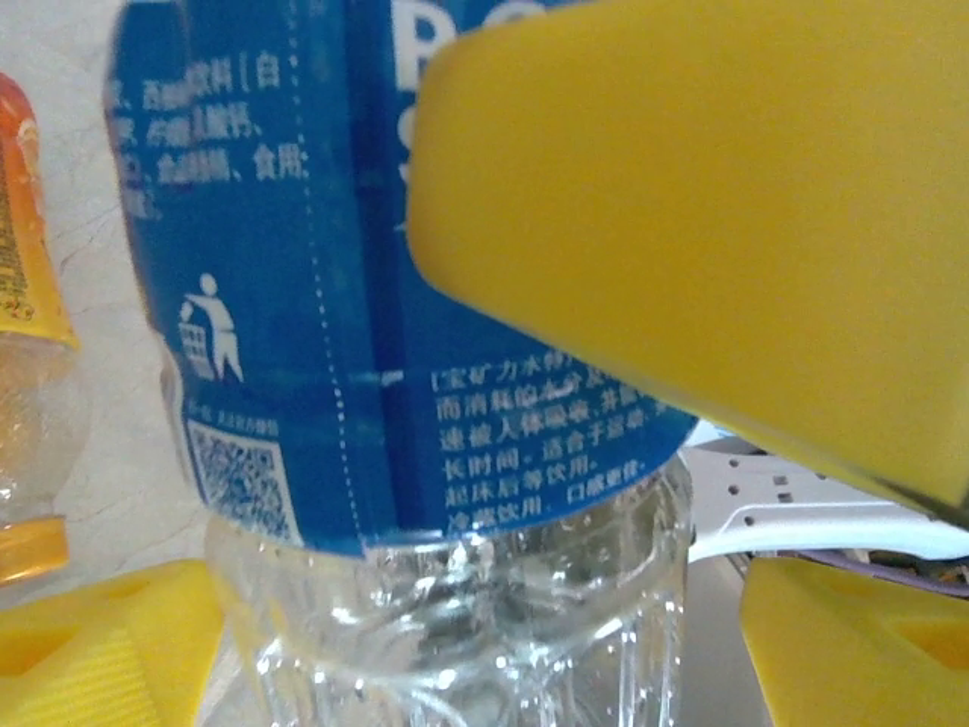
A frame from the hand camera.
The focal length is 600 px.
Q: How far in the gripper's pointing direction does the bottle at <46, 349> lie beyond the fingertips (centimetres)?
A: around 12.8 centimetres
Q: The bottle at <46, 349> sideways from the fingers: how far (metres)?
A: left 0.157 metres
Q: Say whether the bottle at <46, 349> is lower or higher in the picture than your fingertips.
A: higher
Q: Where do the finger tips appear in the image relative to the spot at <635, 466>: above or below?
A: below
